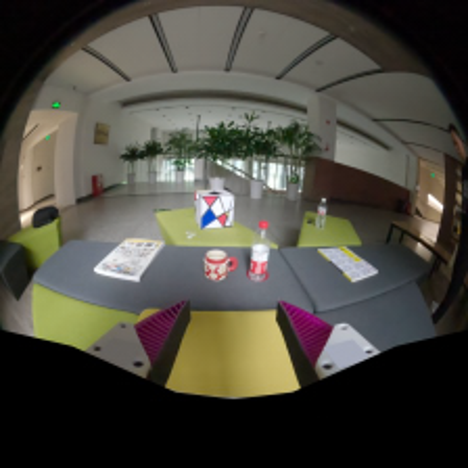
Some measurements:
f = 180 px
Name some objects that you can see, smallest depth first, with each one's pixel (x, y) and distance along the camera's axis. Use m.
clear water bottle: [260, 253], 0.629 m
red and white mug: [216, 264], 0.640 m
white book: [130, 260], 0.708 m
yellow and white booklet: [356, 268], 0.748 m
colorful geometric box: [212, 207], 1.084 m
green stool: [337, 230], 1.272 m
clear water bottle: [320, 220], 1.272 m
green potted plant: [220, 143], 3.386 m
green potted plant: [249, 136], 3.636 m
green potted plant: [297, 143], 3.637 m
framed wall picture: [101, 136], 3.662 m
green potted plant: [266, 141], 3.663 m
red fire extinguisher box: [97, 180], 3.827 m
green potted plant: [151, 149], 5.185 m
green potted plant: [132, 153], 5.228 m
green potted plant: [180, 145], 5.467 m

